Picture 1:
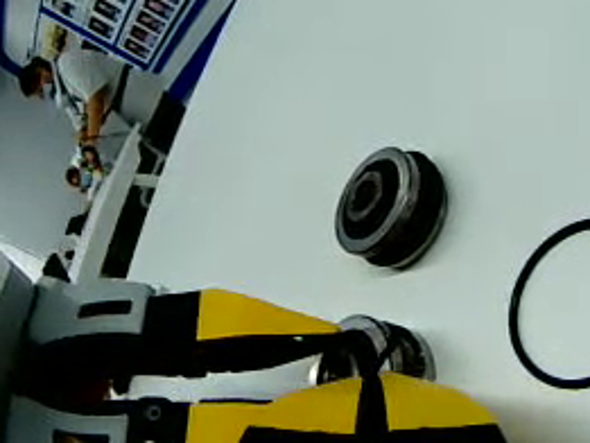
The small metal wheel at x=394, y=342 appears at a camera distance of 13.7 cm.
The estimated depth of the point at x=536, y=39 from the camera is 14.9 cm.
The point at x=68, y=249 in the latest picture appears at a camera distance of 338.0 cm.
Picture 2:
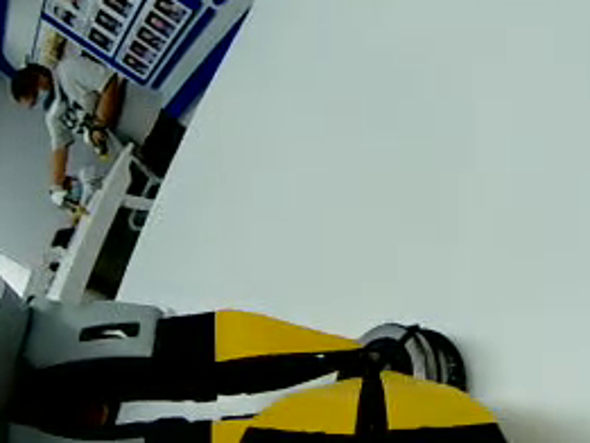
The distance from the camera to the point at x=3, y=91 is 395.8 cm.
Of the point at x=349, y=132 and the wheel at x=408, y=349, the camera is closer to the wheel at x=408, y=349.
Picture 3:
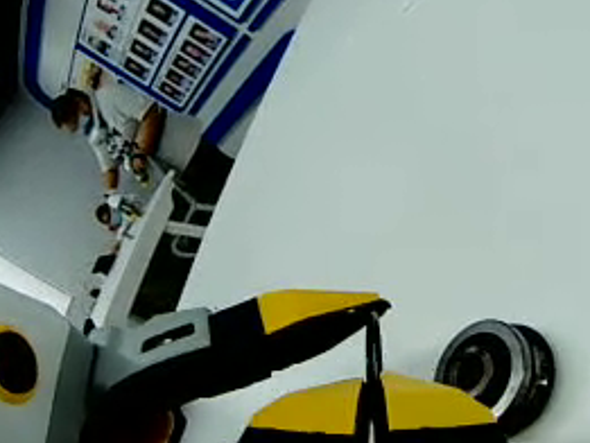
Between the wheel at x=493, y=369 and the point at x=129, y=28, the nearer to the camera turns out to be the wheel at x=493, y=369.
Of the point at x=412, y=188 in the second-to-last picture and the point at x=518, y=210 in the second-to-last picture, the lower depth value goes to the point at x=518, y=210 in the second-to-last picture.
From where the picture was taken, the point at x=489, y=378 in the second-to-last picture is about 13.1 cm away.
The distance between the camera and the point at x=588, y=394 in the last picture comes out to 12.8 cm.
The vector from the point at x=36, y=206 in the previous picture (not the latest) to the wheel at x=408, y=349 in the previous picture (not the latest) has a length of 453.8 cm.
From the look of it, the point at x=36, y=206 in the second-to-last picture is 398.0 cm from the camera.
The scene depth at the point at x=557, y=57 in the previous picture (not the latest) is 16.1 cm.
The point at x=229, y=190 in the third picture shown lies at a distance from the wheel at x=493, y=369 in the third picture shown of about 65.3 cm.
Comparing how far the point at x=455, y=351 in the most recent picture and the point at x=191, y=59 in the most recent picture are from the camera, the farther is the point at x=191, y=59 in the most recent picture.
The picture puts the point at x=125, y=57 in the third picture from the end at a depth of 346.4 cm.
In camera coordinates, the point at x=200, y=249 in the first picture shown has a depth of 40.2 cm.
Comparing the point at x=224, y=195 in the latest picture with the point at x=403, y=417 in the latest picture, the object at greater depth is the point at x=224, y=195 in the latest picture.
